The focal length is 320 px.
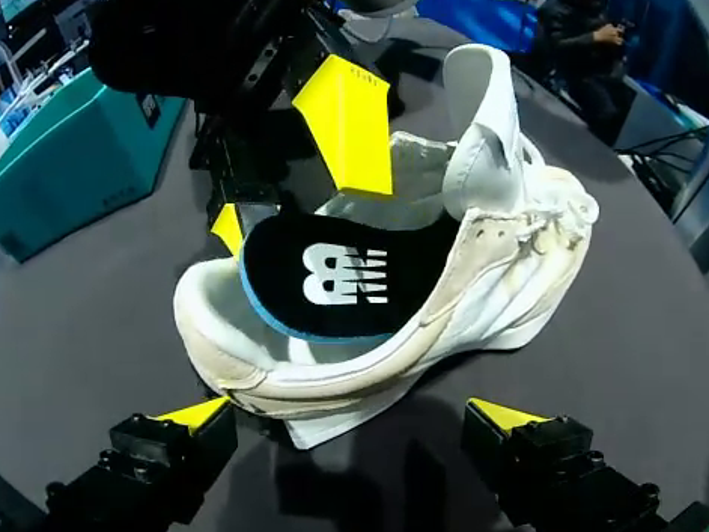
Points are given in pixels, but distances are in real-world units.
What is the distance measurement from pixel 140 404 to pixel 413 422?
19.6 centimetres

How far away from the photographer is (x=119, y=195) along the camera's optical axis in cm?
28.9

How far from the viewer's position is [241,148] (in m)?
0.139

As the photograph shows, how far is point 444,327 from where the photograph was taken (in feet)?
0.392

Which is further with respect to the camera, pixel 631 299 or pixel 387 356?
pixel 631 299

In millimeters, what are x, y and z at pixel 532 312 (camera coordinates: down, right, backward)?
(26, 105, -166)

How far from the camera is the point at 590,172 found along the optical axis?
0.292 metres

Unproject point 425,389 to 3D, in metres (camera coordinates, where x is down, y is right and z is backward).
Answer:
(0.076, 0.044, -0.183)

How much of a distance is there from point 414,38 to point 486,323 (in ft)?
2.251

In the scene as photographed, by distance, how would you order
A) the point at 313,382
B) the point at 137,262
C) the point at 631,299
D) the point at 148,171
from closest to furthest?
the point at 313,382 → the point at 631,299 → the point at 137,262 → the point at 148,171

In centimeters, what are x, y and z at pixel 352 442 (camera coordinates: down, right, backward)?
(10.4, -0.2, -16.8)

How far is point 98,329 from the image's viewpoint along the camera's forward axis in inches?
8.60

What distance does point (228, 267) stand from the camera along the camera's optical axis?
0.373 feet

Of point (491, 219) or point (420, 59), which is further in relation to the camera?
point (420, 59)

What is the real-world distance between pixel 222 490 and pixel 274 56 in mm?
237

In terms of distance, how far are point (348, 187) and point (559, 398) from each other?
0.195m

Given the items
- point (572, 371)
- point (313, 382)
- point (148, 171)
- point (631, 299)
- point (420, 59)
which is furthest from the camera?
point (420, 59)

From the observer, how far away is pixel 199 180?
0.311m

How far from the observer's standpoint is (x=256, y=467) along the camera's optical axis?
0.525 ft

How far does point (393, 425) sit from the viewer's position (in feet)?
0.564

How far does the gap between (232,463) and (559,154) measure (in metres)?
0.440

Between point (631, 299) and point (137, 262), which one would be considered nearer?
point (631, 299)

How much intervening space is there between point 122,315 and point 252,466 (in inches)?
6.90
